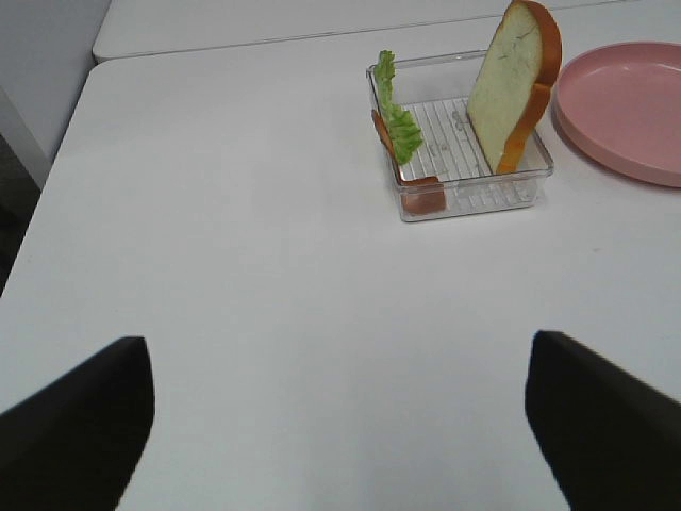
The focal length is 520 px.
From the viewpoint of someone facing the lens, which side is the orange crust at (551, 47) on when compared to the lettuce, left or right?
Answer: Left.
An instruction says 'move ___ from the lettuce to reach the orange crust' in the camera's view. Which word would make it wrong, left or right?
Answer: Left.
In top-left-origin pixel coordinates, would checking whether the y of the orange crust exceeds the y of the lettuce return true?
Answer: No.
